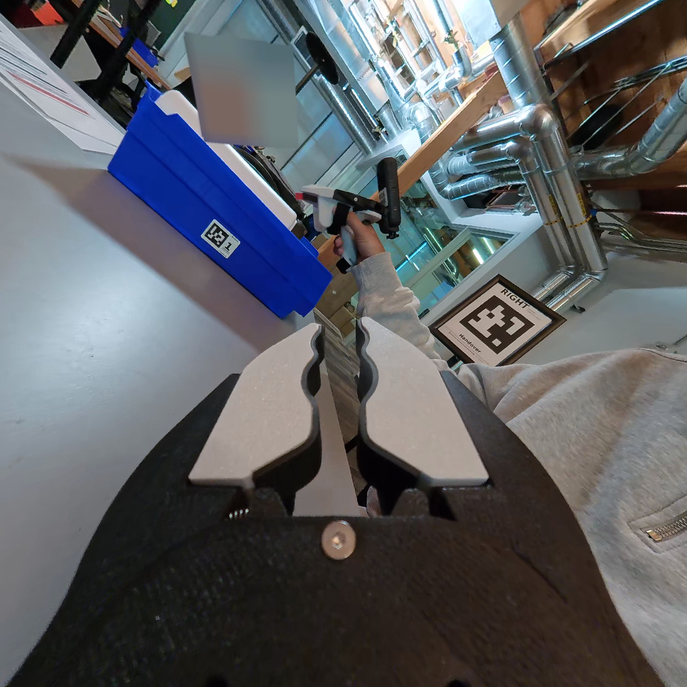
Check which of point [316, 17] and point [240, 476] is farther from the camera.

point [316, 17]

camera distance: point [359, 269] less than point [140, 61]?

yes

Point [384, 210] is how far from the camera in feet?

around 1.6ft

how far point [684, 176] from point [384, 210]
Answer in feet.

around 9.7ft

